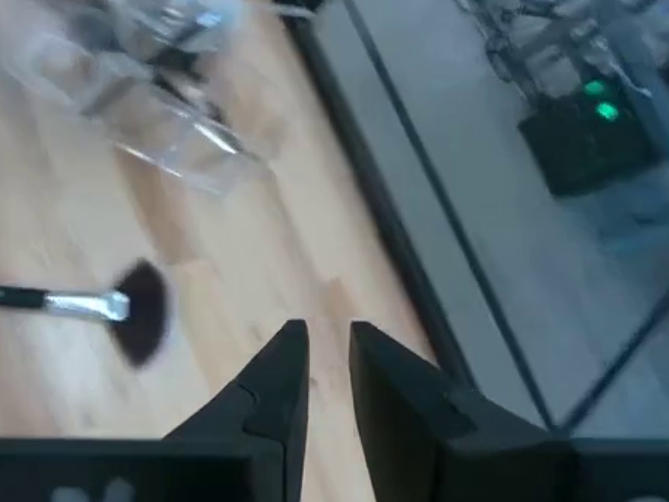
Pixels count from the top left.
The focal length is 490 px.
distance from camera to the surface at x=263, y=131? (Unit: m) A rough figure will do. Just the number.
0.4
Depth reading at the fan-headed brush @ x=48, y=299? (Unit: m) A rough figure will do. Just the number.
0.3
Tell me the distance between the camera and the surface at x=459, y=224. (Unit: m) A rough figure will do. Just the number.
2.2
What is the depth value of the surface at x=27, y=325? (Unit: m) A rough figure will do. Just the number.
0.3
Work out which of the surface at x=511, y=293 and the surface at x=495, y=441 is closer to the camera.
surface at x=495, y=441
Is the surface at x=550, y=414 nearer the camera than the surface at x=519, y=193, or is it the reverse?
surface at x=550, y=414
